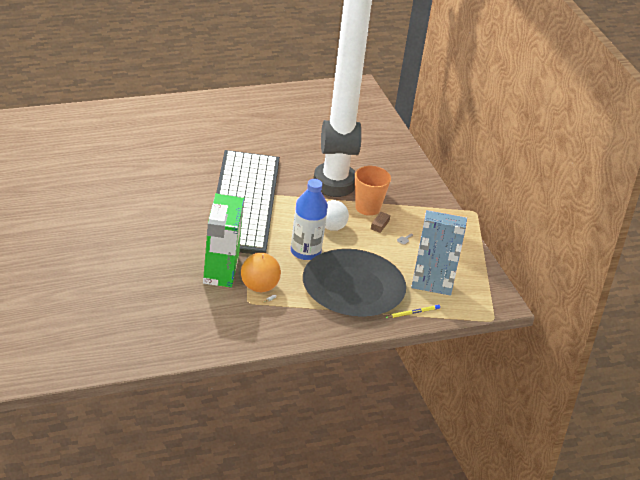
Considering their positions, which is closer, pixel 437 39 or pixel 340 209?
pixel 340 209

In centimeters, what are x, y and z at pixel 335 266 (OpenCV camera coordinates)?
(3.3, 5.7, 315.0)

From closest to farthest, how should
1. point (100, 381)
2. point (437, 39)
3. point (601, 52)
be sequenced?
point (100, 381) < point (601, 52) < point (437, 39)

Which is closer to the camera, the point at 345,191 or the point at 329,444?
the point at 345,191

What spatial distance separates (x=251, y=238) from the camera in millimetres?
3175

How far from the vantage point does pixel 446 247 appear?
305.0 cm

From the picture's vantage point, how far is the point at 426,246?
120.35 inches

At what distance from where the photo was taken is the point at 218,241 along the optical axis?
2.996m

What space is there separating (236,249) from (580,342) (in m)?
0.798

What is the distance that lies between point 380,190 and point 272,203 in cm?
24.3

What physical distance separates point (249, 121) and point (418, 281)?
69.5 cm

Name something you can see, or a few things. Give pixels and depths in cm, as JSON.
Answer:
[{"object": "block", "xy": [380, 222], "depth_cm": 327.2}, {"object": "bottle", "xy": [309, 222], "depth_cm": 310.2}]

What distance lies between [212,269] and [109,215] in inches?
12.36

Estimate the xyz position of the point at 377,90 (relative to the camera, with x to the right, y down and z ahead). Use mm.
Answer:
(146, -380, 3736)

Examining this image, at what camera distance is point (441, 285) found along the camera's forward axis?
311.3 cm

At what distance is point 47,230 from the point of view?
3.148 m

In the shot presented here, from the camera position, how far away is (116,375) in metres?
2.827

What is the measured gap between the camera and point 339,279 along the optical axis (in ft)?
10.238
